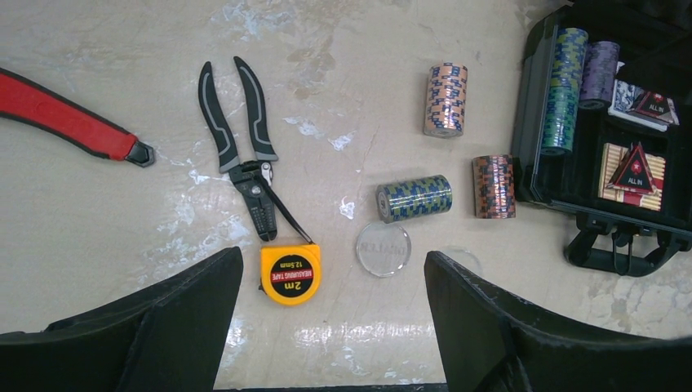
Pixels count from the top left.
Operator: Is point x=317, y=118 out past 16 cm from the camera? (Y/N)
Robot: Y.
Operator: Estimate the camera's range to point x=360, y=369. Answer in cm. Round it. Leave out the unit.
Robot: 36
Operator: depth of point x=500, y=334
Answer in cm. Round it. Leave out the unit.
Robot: 8
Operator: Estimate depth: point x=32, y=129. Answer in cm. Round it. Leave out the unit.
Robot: 30
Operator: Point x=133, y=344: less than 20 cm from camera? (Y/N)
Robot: Y.
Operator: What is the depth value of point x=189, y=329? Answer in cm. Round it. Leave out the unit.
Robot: 10
